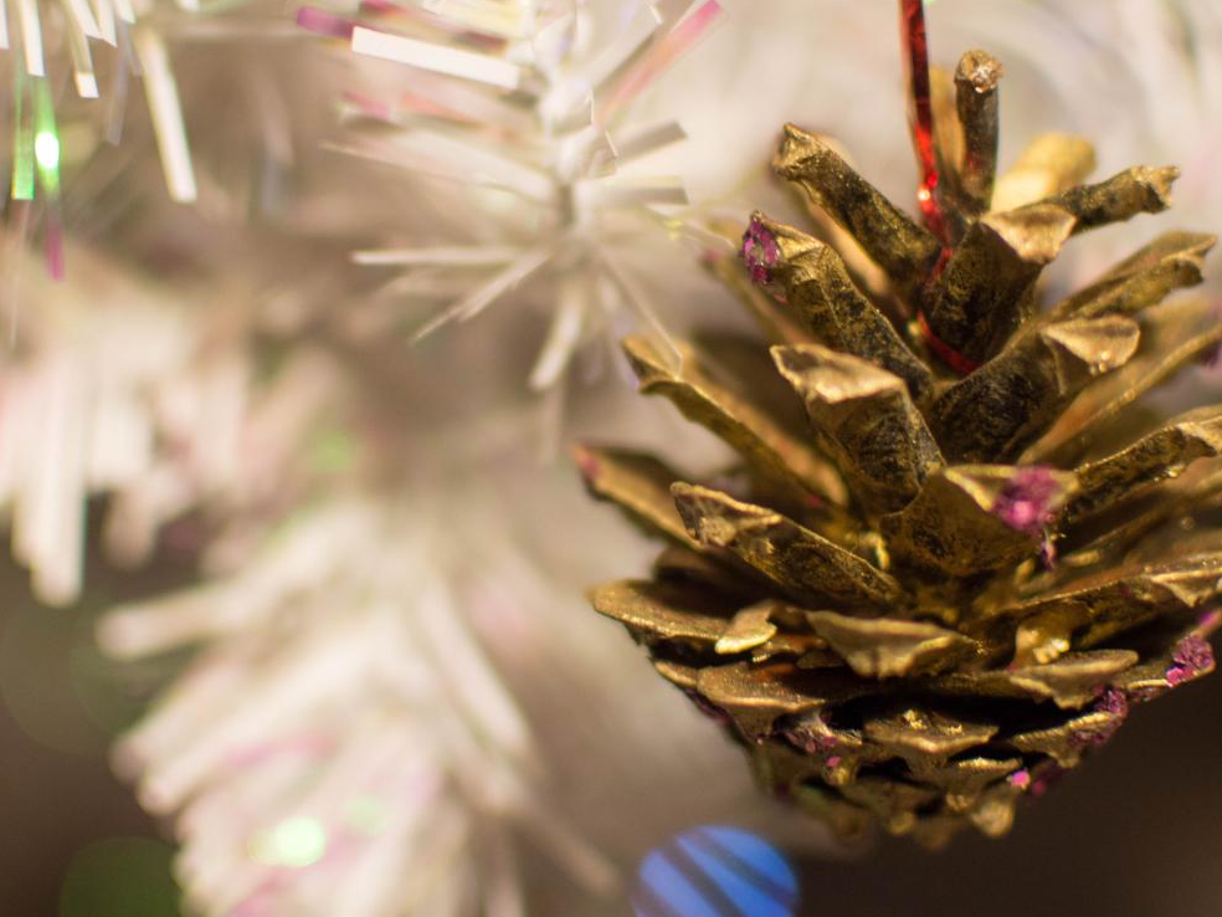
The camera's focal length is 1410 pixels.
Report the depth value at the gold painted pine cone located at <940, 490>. 9 centimetres
